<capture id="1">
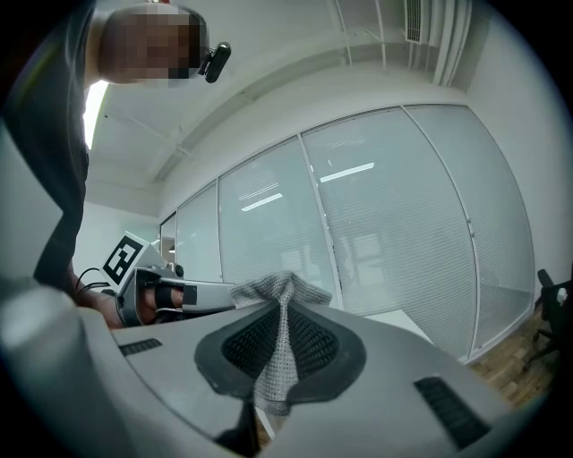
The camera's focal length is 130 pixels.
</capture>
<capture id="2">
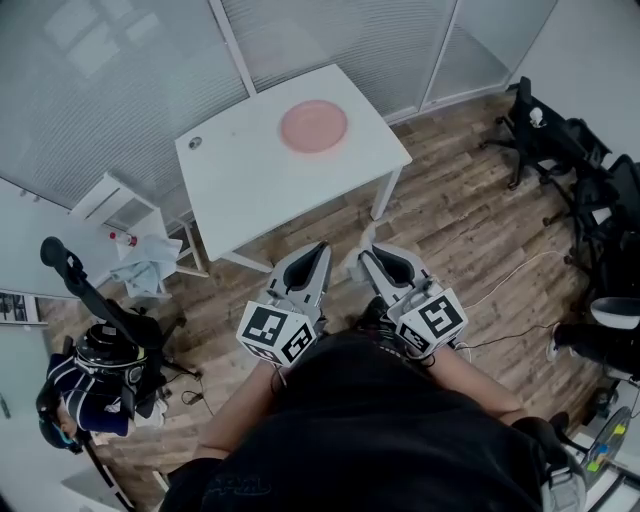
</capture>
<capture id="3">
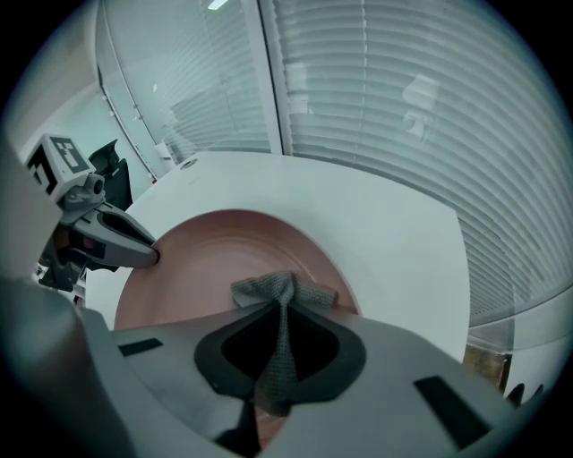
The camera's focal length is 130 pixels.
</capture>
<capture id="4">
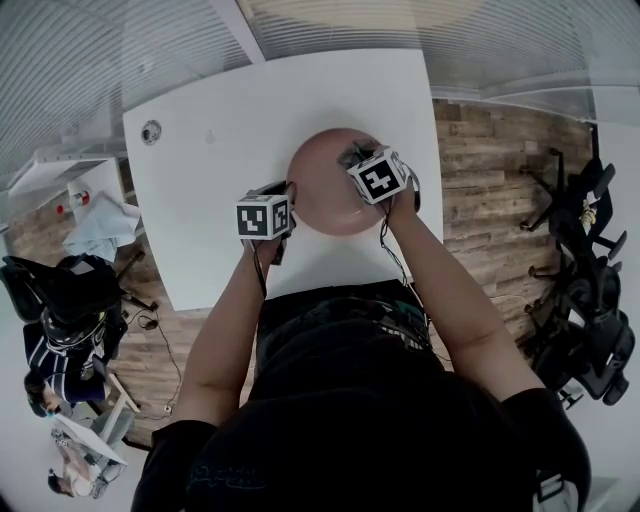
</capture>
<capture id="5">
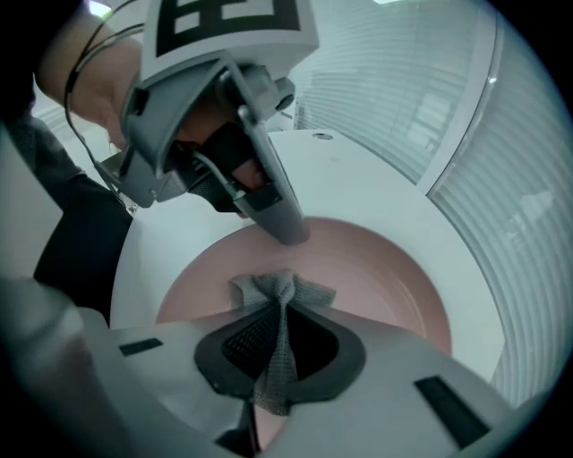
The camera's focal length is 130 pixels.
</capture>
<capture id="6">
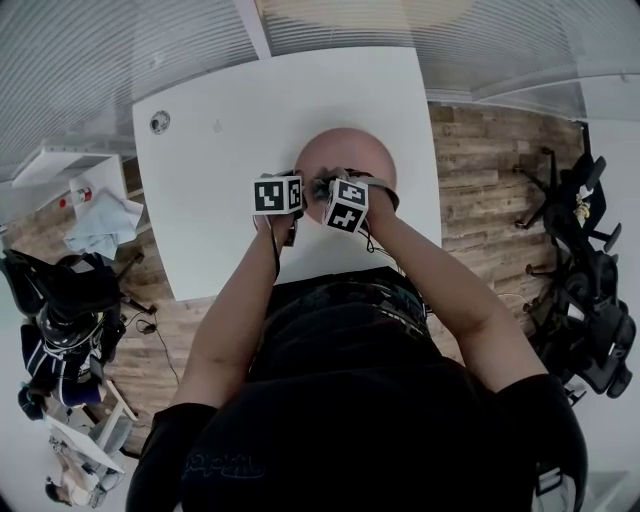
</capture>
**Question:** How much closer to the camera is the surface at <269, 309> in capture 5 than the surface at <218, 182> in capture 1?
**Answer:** 135.5 cm

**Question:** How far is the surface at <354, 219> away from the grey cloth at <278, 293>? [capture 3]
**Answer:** 12.7 cm

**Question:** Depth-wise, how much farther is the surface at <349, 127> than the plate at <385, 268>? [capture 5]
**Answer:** 25.9 cm

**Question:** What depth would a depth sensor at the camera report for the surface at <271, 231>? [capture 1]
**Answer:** 108.5 cm

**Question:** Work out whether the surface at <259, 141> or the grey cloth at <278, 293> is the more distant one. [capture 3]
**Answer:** The surface at <259, 141>

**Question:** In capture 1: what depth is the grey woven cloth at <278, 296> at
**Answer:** 10.6 cm

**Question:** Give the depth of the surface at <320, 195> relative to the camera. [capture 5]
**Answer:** 20.7 cm

